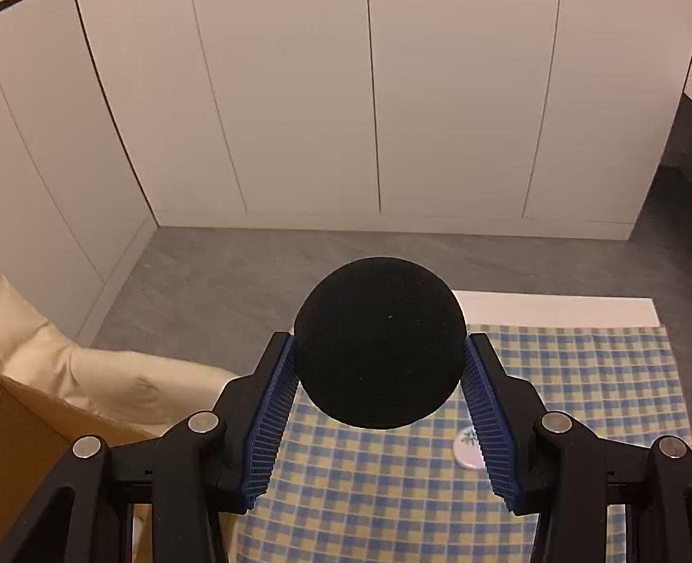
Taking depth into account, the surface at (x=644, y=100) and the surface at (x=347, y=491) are 119.4 cm apart.
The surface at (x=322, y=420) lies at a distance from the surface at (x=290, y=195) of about 95.5 cm.
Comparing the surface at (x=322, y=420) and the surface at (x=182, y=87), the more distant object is the surface at (x=182, y=87).
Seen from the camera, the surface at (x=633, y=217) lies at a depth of 116.8 cm.
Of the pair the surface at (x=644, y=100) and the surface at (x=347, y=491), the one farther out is the surface at (x=644, y=100).
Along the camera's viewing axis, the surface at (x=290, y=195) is 133.8 cm out.
